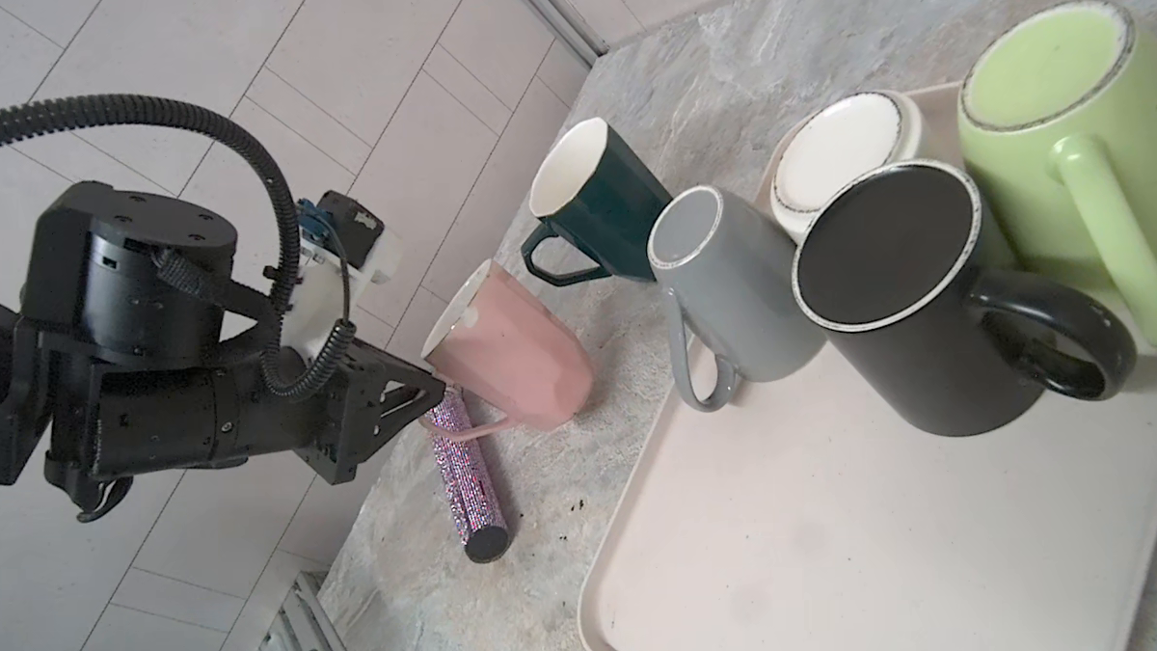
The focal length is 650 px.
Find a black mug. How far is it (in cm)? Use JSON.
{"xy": [929, 320], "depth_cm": 24.8}
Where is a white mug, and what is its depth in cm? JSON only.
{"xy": [865, 131], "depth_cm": 32.6}
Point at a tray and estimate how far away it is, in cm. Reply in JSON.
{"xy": [833, 553], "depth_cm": 32.6}
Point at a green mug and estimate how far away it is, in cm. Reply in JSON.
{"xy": [1089, 159], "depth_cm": 22.8}
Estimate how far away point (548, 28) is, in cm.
86.9
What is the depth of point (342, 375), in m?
0.36
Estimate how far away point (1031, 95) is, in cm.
24.0
